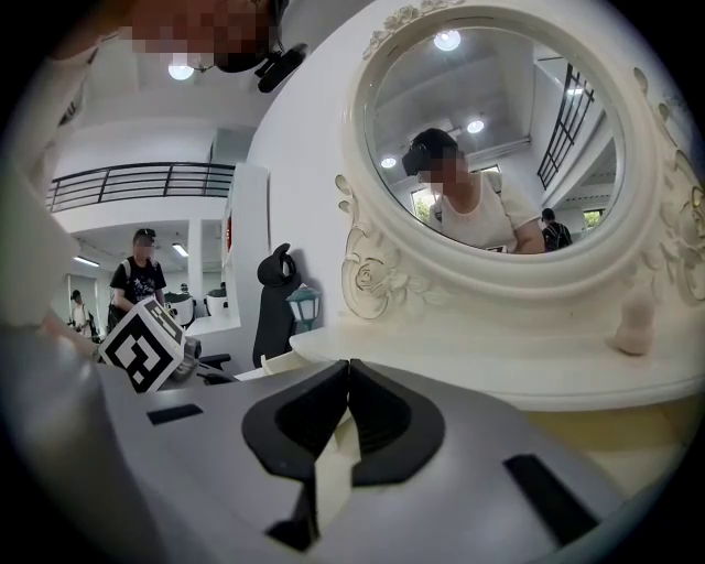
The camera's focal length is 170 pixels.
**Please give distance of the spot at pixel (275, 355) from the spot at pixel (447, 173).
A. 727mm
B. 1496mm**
A. 727mm

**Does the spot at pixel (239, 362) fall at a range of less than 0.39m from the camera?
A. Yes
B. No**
B. No

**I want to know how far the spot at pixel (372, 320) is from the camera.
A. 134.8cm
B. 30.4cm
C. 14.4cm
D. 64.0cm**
B. 30.4cm

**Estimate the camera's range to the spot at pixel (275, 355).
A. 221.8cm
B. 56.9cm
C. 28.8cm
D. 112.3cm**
B. 56.9cm

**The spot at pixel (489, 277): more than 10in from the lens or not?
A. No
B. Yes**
A. No

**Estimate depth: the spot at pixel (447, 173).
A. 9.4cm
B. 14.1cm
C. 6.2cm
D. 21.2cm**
D. 21.2cm

